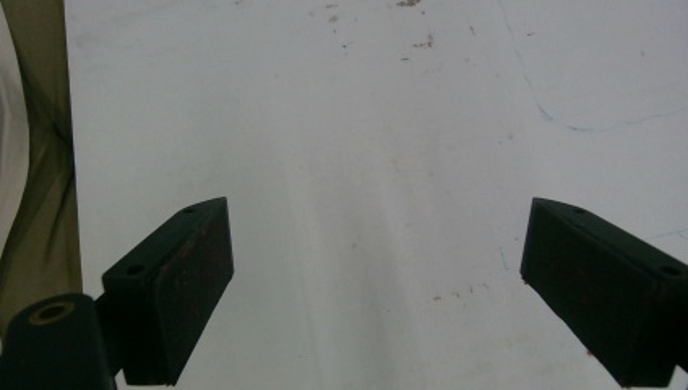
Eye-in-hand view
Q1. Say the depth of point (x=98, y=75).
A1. 23.8 centimeters

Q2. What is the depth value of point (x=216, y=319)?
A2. 20.7 centimeters

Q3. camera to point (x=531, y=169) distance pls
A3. 22.1 centimeters

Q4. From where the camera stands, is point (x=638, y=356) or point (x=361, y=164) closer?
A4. point (x=638, y=356)

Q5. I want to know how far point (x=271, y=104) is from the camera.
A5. 23.2 centimeters

